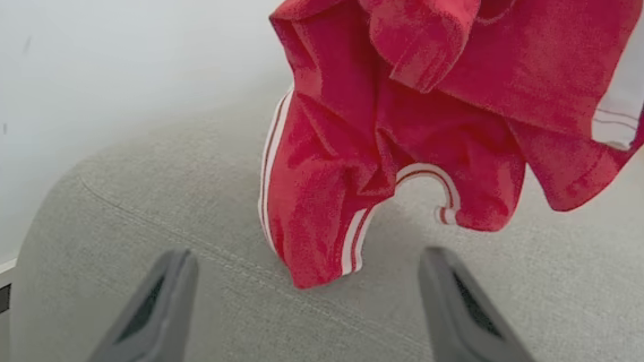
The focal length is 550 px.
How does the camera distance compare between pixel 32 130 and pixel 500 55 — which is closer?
pixel 500 55

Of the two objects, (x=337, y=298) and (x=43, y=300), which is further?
(x=43, y=300)

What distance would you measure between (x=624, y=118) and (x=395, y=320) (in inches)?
5.93

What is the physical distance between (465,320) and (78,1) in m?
0.70

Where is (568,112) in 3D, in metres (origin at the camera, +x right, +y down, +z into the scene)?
(0.116, -0.032, 0.267)

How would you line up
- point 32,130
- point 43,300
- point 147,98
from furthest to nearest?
point 147,98
point 32,130
point 43,300

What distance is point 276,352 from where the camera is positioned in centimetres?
32.1

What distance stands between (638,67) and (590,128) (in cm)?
3.3

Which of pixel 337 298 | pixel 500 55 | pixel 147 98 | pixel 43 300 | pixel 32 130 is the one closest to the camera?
pixel 500 55

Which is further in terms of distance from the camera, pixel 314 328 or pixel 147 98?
pixel 147 98

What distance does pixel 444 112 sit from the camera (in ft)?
0.92

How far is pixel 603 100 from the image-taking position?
26.5 centimetres

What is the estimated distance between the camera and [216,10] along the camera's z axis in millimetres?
939

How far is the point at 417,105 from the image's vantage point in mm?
276

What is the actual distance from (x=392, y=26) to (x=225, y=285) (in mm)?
200

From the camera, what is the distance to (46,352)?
407 mm

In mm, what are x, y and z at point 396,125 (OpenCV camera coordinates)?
(37, -27, 277)

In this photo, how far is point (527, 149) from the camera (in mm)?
288

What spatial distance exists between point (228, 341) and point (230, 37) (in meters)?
0.76

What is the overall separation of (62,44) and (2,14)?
0.307ft

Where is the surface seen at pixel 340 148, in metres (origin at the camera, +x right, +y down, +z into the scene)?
(0.009, -0.016, 0.276)

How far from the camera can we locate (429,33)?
191mm

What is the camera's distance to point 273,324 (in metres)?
0.32
